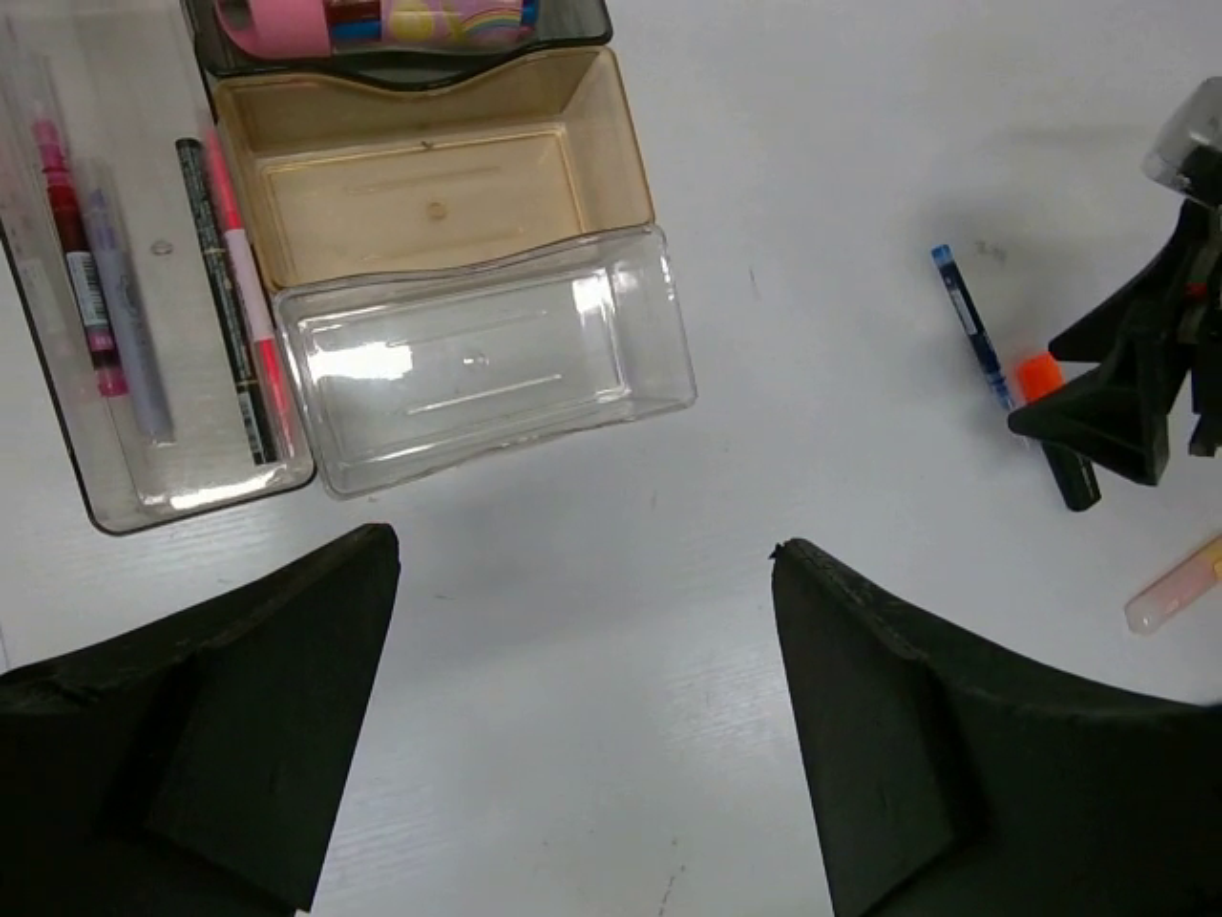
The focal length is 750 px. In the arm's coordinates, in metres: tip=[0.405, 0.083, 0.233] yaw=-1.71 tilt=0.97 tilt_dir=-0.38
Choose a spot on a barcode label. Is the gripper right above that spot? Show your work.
Barcode label: pixel (83, 268)
Going straight down, the gripper lands at: (448, 520)
Gap right in the image ≈ -0.151 m
Gap up in the image ≈ 0.102 m
Image right, in the arm's axes = (cos(yaw), sin(yaw)) = (cos(-1.71), sin(-1.71)) = (-0.139, -0.990)
Image up, in the arm's axes = (-sin(yaw), cos(yaw)) = (0.990, -0.139)
Move = gap right × image right + gap up × image up = -0.151 × (-0.139, -0.990) + 0.102 × (0.990, -0.139) = (0.122, 0.135) m
Target = tip + move = (0.405, 0.083) + (0.122, 0.135) = (0.527, 0.218) m
Length of the move = √(0.122² + 0.135²) = 0.182 m
Lined up (within 0.02 m)? 0.182 ≥ 0.02, so no
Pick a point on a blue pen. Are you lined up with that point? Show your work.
Blue pen: pixel (944, 256)
Going straight down, the gripper lands at: (448, 520)
Gap right in the image ≈ 0.292 m
Gap up in the image ≈ 0.160 m
Image right, in the arm's axes = (cos(yaw), sin(yaw)) = (cos(-1.71), sin(-1.71)) = (-0.139, -0.990)
Image up, in the arm's axes = (-sin(yaw), cos(yaw)) = (0.990, -0.139)
Move = gap right × image right + gap up × image up = 0.292 × (-0.139, -0.990) + 0.160 × (0.990, -0.139) = (0.118, -0.311) m
Target = tip + move = (0.405, 0.083) + (0.118, -0.311) = (0.523, -0.228) m
Length of the move = √(0.118² + (-0.311)²) = 0.333 m
Lined up (within 0.02 m)? 0.333 ≥ 0.02, so no
